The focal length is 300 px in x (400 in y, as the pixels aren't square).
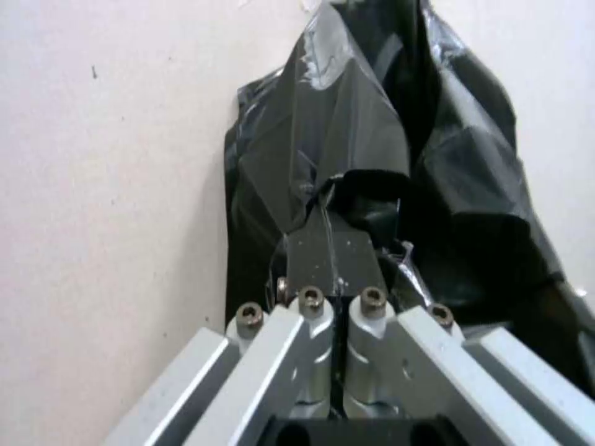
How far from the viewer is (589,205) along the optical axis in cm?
48.0

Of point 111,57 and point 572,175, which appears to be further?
point 572,175

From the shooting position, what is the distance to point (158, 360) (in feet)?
0.819

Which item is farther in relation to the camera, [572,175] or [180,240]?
[572,175]

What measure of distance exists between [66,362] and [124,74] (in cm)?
16.2

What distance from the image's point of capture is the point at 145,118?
210 millimetres

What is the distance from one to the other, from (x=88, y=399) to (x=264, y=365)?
0.232 m

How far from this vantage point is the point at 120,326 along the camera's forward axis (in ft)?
0.757

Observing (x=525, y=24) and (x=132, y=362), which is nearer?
(x=132, y=362)

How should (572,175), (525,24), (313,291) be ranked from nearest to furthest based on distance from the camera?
(313,291) → (525,24) → (572,175)

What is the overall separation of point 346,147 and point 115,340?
20.7cm

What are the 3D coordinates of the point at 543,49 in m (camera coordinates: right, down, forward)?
(0.293, -0.156, 0.354)

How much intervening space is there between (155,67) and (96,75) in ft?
0.120

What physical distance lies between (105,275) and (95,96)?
9.4 cm

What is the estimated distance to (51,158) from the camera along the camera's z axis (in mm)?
192

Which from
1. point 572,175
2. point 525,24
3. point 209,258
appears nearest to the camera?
point 209,258

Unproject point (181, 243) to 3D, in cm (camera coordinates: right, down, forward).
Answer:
(-8.9, 1.1, 23.7)

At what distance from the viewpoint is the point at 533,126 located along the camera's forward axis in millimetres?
379

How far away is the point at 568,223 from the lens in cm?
46.6

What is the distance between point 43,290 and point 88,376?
0.060 m

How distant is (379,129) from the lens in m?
0.162

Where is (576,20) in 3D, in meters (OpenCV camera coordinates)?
(0.340, -0.187, 0.365)

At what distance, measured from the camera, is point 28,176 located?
0.188 metres
